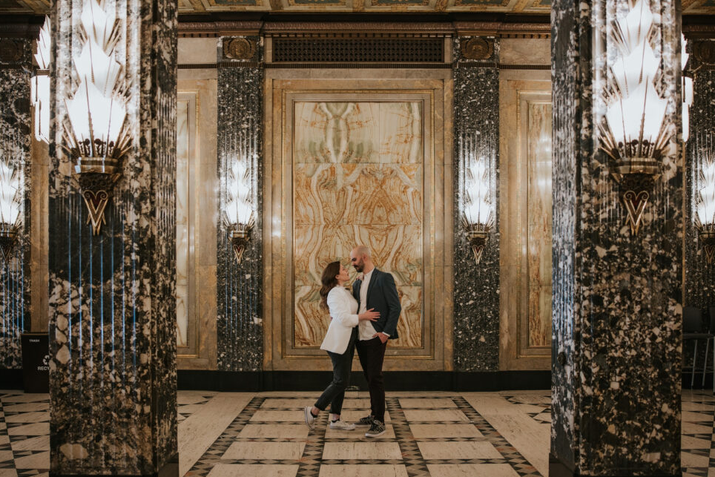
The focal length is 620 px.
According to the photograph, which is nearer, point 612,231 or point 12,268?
point 612,231

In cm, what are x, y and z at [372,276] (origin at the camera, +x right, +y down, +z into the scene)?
(14, 34, 561)

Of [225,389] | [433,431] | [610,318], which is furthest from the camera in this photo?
[225,389]

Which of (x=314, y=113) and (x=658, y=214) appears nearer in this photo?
(x=658, y=214)

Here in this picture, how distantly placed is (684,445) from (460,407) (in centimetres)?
225

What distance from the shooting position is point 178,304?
25.6 feet

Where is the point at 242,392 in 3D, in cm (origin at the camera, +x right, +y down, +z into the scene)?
(-143, 190, 761)

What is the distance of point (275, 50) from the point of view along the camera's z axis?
25.9 ft

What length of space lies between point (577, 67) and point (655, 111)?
0.53m

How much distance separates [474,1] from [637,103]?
14.4ft

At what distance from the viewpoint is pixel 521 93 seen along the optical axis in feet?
26.2

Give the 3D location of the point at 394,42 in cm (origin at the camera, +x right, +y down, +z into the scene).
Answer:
(48, -251, 791)

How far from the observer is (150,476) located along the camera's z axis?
3.63 metres

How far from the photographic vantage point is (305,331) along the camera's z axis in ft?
25.6

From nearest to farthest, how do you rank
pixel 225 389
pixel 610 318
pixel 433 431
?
pixel 610 318
pixel 433 431
pixel 225 389

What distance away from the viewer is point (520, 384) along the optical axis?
788 centimetres

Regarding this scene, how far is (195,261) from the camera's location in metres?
7.81

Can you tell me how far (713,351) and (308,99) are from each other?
5863mm

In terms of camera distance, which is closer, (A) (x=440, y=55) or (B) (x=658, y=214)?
(B) (x=658, y=214)

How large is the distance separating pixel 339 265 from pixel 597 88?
266cm

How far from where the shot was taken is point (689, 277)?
804cm

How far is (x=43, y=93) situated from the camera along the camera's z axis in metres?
5.24

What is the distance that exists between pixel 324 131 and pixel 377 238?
152 centimetres
